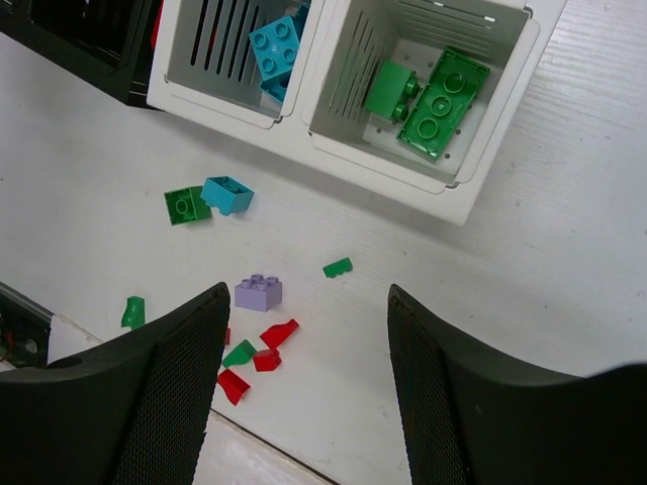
> To switch this shot from landscape to portrait, suppose you rotate it a quarter turn to the right, clockwise. Would the small red plastic brick near (x=277, y=333) then sit below or above the green brick near (x=457, y=80)?
above
> From the camera's view, to catch the green brick near (x=457, y=80) before it topples sideways into the small red plastic brick near (x=277, y=333), put the support on its right or left side?
left
